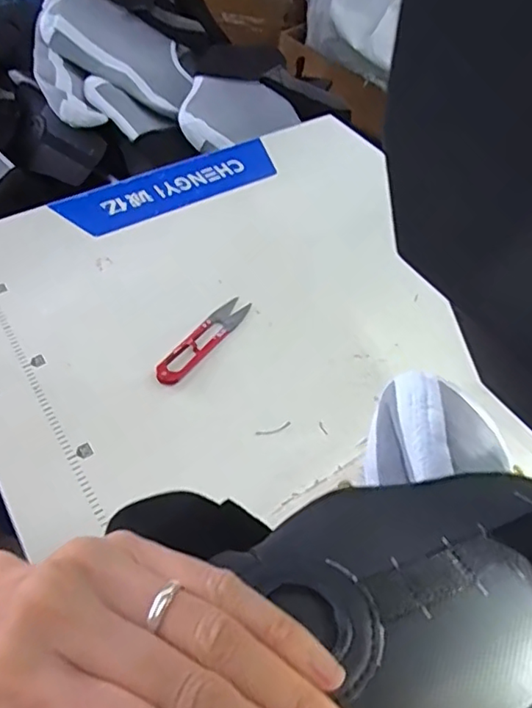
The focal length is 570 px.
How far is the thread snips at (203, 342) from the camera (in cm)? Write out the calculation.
Edges: (163, 385), (247, 303)
Physical size ≈ 10.4 cm
Size in pixels = √((247 − 163)² + (385 − 303)²) = 117 px
Depth = focal length × physical size / size in pixels = 570 × 10.4 / 117 = 50.7 cm
